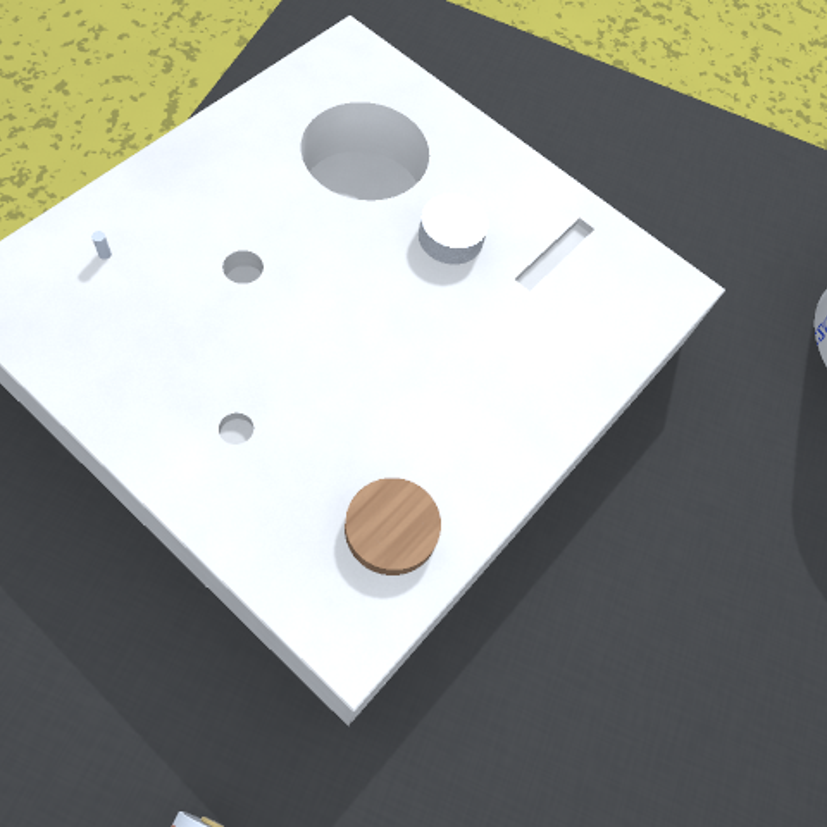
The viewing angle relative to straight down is 27 degrees.
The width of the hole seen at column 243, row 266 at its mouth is 0.6 inches.
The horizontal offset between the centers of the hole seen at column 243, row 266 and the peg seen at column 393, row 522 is 4.4 inches.
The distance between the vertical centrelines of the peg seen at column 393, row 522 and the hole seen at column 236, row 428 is 2.4 inches.
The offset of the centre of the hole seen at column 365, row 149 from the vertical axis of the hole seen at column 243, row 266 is 2.9 inches.
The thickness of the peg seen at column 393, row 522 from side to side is 1.2 inches.
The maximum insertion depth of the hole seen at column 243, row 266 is 0.4 inches.
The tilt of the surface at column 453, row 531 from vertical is 90 degrees.
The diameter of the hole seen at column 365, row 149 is 2.0 inches.
